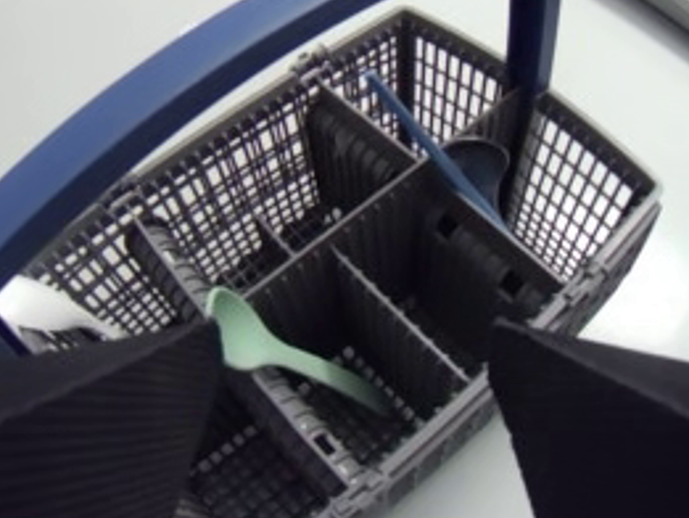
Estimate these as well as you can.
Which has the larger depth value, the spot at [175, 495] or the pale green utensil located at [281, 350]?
The pale green utensil located at [281, 350]

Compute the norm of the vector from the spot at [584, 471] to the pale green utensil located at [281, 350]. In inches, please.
5.6 in

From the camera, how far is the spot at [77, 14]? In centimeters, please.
47.8 cm

